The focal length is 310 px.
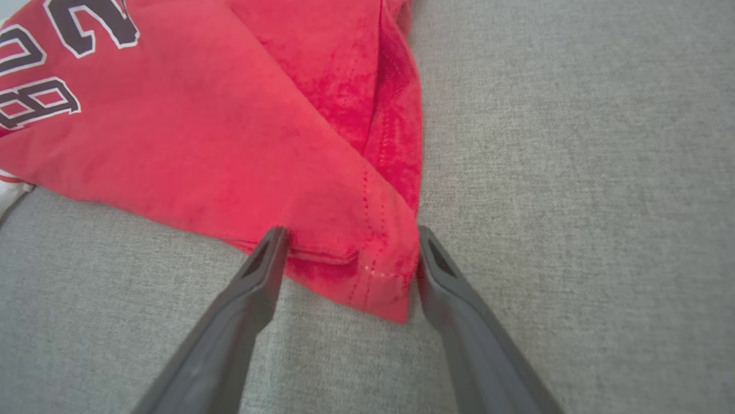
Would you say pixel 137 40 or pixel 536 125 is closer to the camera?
pixel 536 125

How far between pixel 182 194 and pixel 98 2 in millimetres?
137

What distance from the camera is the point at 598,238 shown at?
91mm

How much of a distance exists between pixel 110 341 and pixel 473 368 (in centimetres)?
13.8

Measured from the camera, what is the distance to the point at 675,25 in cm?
12.2

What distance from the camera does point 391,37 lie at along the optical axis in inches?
4.62

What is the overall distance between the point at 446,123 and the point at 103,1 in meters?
0.200

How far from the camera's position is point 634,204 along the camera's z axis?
93mm

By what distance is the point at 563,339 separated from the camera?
3.19 inches

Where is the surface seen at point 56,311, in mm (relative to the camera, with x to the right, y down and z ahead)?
(-145, 49, 134)

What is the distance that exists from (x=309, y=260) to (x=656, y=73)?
14.3cm

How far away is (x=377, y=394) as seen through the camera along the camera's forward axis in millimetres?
86

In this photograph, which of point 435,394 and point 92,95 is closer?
point 435,394

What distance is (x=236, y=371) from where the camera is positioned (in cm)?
6.6

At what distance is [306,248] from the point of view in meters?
0.098

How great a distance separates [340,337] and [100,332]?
0.107m

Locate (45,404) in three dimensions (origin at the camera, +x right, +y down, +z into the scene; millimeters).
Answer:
(-132, 82, 116)

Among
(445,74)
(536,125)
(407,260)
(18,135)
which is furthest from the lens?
(18,135)

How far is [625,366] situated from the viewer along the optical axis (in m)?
0.075

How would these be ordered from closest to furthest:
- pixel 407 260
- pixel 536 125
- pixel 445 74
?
1. pixel 407 260
2. pixel 536 125
3. pixel 445 74

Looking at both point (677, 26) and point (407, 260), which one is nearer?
point (407, 260)

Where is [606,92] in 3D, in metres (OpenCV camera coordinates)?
(0.088, -0.042, 0.113)

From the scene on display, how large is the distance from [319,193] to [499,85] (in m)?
0.089
